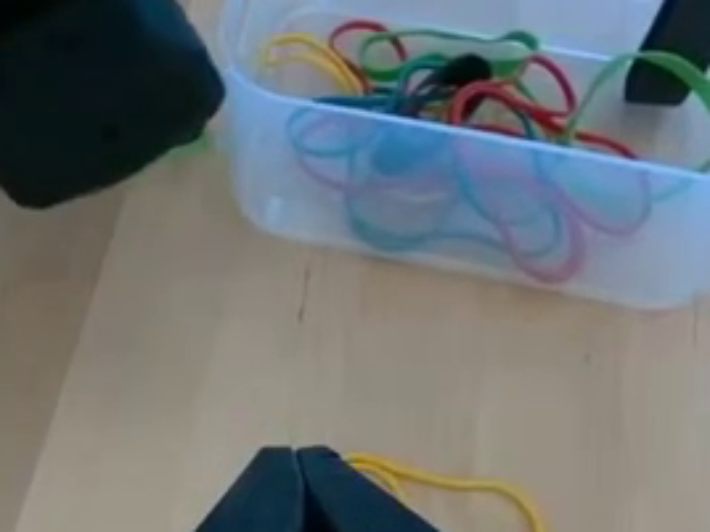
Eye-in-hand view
Q1. Roughly how far is the surface at column 329, row 528 from the surface at column 533, row 528 in the actual scene in meters?
A1. 0.215 meters

Q2. Judging by depth only, is the surface at column 329, row 528 nearer to the viewer than the surface at column 231, row 123? Return a boolean.
A2. True

Q3. Guess how far the surface at column 390, row 160 is from the lens. Report lengths in meters.
A3. 0.270 meters

